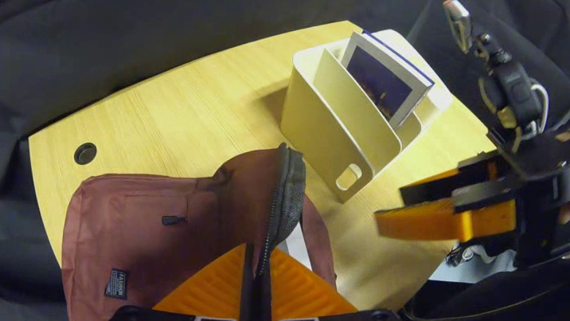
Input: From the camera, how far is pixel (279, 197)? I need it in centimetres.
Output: Approximately 15.0 centimetres.
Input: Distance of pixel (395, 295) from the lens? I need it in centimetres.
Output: It's roughly 40.3 centimetres from the lens.
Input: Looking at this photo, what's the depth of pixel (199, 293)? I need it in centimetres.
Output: Depth: 8.8 centimetres.
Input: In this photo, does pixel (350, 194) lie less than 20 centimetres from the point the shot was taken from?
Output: no
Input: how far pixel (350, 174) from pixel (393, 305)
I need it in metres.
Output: That's roughly 0.317 metres.
